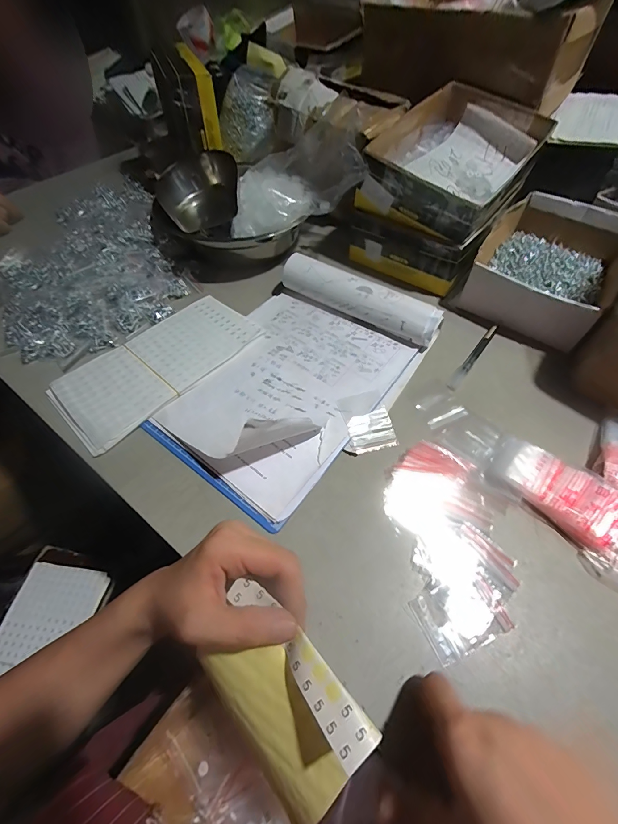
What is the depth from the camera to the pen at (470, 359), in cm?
43.9
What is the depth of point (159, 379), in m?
0.428
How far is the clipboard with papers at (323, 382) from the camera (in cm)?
39.0
